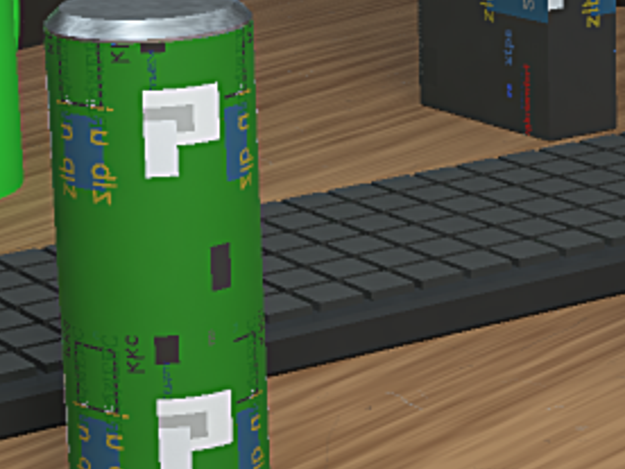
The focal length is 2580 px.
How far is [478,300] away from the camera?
0.816m

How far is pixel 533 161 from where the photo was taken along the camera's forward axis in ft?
3.129

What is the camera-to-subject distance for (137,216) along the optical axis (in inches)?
25.11

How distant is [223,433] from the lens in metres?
0.658

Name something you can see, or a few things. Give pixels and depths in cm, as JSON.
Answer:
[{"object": "keyboard", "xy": [322, 295], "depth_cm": 80.2}, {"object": "can", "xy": [159, 254], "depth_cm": 64.0}]

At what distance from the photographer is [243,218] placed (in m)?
0.651

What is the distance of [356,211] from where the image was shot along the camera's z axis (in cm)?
89.5

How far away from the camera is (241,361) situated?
0.658 m

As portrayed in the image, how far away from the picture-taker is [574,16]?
1.044 m
